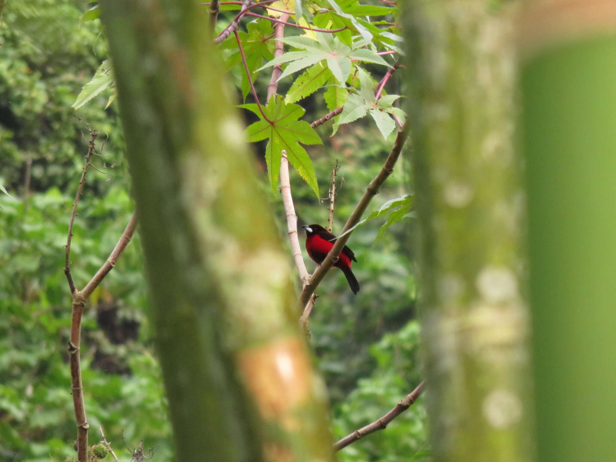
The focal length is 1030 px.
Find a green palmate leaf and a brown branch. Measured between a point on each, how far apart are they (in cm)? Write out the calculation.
Green palmate leaf: at (322, 52), depth ≈ 211.5 cm
Brown branch: at (354, 219), depth ≈ 206.5 cm
Gap in the image plane ≈ 34.7 cm
Depth gap = 211.5 - 206.5 = 5.0 cm
Straight-line distance = sqrt(gap in the image plane^2 + depth gap^2) = sqrt(34.7^2 + 5.0^2) = 35.1 cm
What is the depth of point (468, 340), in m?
1.605
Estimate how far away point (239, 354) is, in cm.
161.3
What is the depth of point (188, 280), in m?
1.620
